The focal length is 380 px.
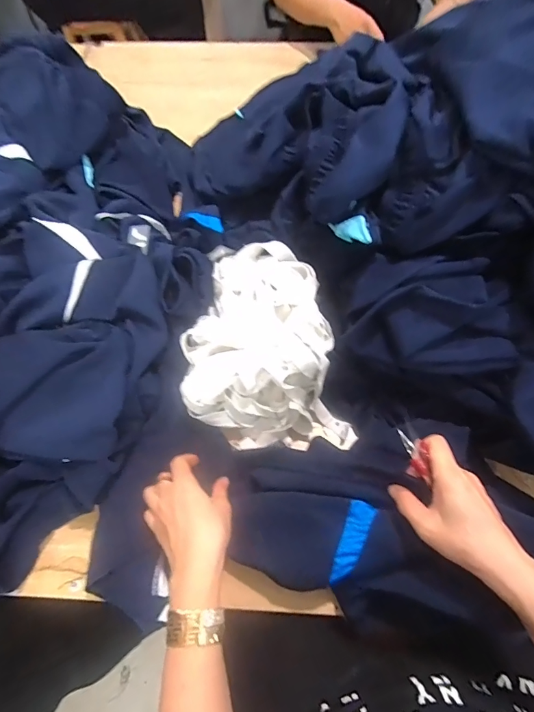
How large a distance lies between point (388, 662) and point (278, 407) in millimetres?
277

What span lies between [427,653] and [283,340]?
1.133 feet

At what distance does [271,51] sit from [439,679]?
1.154 metres

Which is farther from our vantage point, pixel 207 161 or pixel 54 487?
pixel 207 161

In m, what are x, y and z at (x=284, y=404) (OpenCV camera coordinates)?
(0.021, 0.059, 0.461)

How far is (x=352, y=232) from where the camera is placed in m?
0.414

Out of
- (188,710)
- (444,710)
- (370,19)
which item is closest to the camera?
(188,710)

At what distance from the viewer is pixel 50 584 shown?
1.430 ft

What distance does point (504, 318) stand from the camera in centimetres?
41.1

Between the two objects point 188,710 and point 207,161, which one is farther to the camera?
point 207,161

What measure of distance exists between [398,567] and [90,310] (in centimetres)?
44.0

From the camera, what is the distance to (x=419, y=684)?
34.8 cm

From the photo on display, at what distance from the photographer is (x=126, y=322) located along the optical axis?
1.519 ft

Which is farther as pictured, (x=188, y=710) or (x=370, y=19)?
(x=370, y=19)

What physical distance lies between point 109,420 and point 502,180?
47.8 cm

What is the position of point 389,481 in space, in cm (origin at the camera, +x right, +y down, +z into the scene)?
(12.5, 12.9, 39.3)

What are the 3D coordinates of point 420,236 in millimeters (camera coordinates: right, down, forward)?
(168, -131, 421)

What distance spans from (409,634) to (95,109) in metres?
0.811

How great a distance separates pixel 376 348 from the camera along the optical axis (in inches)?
16.96

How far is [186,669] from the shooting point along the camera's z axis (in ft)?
0.997

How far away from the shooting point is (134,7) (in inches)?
54.19

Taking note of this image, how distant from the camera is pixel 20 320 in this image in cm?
45.7

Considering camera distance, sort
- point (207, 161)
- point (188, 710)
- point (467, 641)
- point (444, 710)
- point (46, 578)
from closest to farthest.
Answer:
point (188, 710) → point (444, 710) → point (467, 641) → point (46, 578) → point (207, 161)
